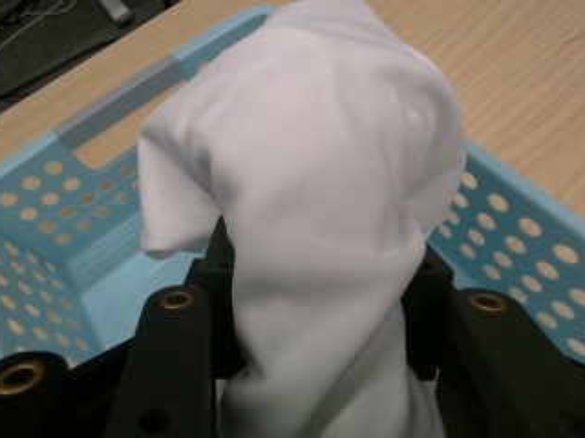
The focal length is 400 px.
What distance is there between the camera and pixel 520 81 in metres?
0.282

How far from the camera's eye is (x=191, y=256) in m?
0.255

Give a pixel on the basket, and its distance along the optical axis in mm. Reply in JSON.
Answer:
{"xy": [527, 247], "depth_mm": 168}

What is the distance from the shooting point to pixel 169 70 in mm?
226

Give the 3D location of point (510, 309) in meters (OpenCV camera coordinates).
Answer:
(0.039, 0.016, 0.072)

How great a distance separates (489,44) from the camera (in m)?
0.303

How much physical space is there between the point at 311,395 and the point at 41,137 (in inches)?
8.59

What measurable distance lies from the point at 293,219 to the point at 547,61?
305 mm

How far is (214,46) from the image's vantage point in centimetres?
23.3

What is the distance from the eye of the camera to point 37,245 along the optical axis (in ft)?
0.786

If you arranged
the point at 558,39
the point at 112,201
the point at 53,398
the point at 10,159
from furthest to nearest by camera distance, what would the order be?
the point at 558,39, the point at 112,201, the point at 10,159, the point at 53,398

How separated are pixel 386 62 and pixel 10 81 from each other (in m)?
1.945

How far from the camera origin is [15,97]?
147.9 cm

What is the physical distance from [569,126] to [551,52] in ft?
0.228

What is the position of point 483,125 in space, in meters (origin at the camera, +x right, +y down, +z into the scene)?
(0.127, -0.063, 0.269)

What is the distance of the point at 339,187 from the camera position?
6.8 cm

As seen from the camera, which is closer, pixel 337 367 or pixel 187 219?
pixel 337 367

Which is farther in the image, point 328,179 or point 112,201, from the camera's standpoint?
point 112,201
